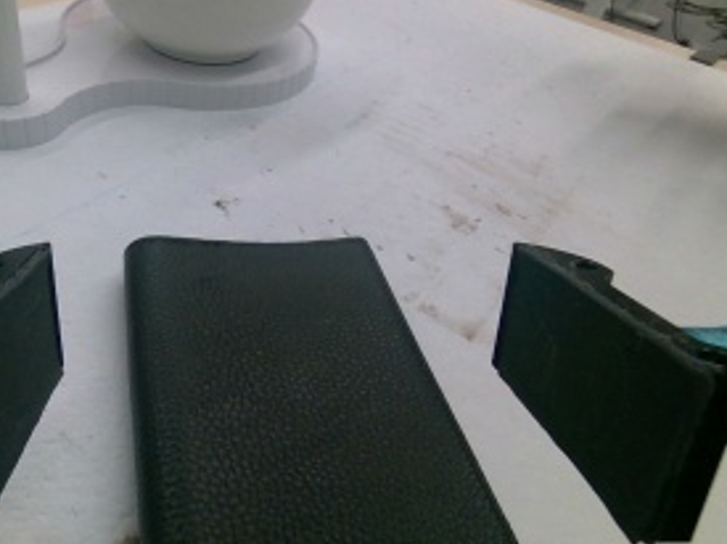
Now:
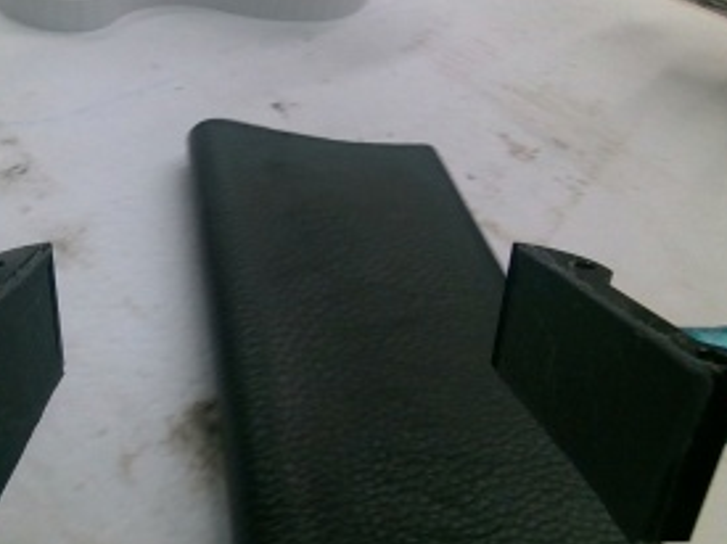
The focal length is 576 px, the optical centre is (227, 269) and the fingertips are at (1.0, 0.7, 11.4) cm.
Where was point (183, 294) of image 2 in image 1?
[117, 421]
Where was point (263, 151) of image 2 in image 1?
[193, 266]
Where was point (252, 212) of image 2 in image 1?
[178, 337]
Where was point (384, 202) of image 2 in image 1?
[312, 307]
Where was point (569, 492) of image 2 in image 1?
out of view
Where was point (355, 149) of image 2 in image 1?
[286, 250]
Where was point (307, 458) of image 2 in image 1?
out of view
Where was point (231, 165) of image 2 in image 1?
[160, 285]
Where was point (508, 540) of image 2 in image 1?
out of view
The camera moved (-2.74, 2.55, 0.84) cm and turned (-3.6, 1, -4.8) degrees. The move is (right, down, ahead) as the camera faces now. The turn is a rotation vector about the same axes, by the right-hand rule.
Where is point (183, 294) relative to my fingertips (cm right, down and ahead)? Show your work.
Same point in image 1: (117, 421)
Lens distortion: small
Corrected for the turn = (117, 421) rotated by (3.6, -1, 4.8) degrees = (97, 373)
Shift in x = 97 − 183 = -86 px
Pixels from centre = 97 − 227 = -130 px
Depth = (focal length × move right − pixels from centre × move ahead) ÷ shift = (576 × (-2.74) − (-130) × 0.84) ÷ (-86) = (-1578.24 − (-109.2)) ÷ (-86) = -1469.04 ÷ (-86) = 17.1 cm
Right of the camera = (x − centre x) × depth ÷ focal length = (183 − 227) × 17.1 ÷ 576 = -1.3 cm
Down from the camera = (y − centre y) × depth ÷ focal length = (294 − 269) × 17.1 ÷ 576 = 0.7 cm
From the fingertips = (right, down, depth) − fingertips = (-1.3, 0.7, 17.1) − (1.0, 0.7, 11.4) = (-2.3, 0.0, 5.7) cm
Is that point where the fingertips would close? no
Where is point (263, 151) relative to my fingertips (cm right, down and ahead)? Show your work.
Same point in image 1: (193, 266)
Lens distortion: small
Corrected for the turn = (193, 266) rotated by (3.6, -1, 4.8) degrees = (185, 226)
Shift in x = 185 − 263 = -78 px
Pixels from centre = 185 − 227 = -42 px
Depth = (focal length × move right − pixels from centre × move ahead) ÷ shift = (576 × (-2.74) − (-42) × 0.84) ÷ (-78) = (-1578.24 − (-35.28)) ÷ (-78) = -1542.96 ÷ (-78) = 19.8 cm
Right of the camera = (x − centre x) × depth ÷ focal length = (263 − 227) × 19.8 ÷ 576 = 1.2 cm
Down from the camera = (y − centre y) × depth ÷ focal length = (151 − 269) × 19.8 ÷ 576 = -4.1 cm
From the fingertips = (right, down, depth) − fingertips = (1.2, -4.1, 19.8) − (1.0, 0.7, 11.4) = (0.2, -4.8, 8.4) cm
Is that point where the fingertips would close? no
